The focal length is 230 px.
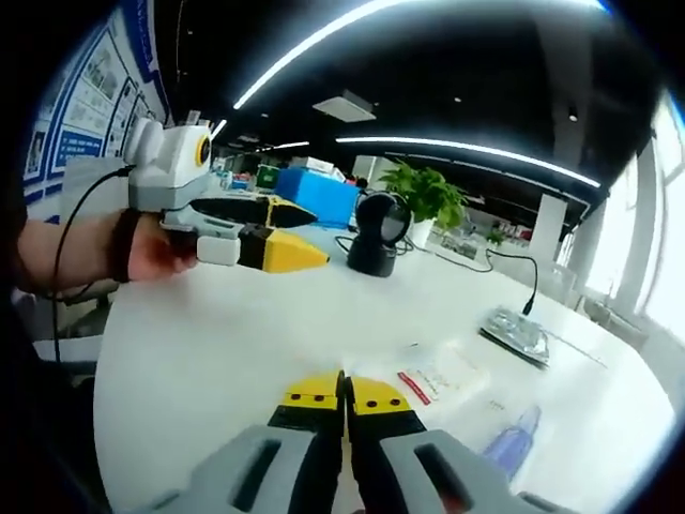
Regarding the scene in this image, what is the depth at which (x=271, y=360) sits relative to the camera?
0.461 feet

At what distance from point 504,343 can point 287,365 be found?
0.262 m

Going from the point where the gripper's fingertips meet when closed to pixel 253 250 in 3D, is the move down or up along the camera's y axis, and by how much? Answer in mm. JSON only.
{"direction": "up", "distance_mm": 66}

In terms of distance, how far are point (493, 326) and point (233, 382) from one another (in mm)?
322

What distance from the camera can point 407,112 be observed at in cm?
322.8

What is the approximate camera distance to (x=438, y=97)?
2.455 metres

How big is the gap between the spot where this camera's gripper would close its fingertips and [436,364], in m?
0.074

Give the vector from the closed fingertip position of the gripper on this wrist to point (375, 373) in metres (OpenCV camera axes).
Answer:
(0.002, 0.022, 0.020)

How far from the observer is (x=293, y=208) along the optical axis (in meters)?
0.227

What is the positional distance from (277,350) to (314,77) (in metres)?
4.040

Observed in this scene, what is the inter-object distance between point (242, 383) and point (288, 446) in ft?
0.263

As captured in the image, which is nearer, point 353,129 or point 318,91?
point 318,91

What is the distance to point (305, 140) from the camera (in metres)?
5.104

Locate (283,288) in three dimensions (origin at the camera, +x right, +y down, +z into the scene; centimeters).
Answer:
(-8.3, 2.8, 25.0)

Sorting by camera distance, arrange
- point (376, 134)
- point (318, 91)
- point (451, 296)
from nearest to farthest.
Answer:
point (451, 296), point (318, 91), point (376, 134)

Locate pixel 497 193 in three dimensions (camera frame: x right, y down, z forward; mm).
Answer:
(3386, -1710, 4504)

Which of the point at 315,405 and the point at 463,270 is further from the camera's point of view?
the point at 463,270

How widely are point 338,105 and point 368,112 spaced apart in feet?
1.845

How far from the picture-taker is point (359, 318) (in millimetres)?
233

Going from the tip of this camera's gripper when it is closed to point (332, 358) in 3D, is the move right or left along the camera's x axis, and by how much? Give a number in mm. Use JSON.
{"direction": "left", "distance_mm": 29}

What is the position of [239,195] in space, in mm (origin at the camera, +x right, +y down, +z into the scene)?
(-121, -72, 205)

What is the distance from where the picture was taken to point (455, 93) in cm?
217.8

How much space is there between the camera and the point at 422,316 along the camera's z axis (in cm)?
27.5

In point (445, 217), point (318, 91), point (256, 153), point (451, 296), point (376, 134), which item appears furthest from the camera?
point (256, 153)

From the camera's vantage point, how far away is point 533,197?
3977 millimetres

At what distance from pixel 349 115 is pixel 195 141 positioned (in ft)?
14.960

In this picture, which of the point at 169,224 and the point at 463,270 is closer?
the point at 169,224
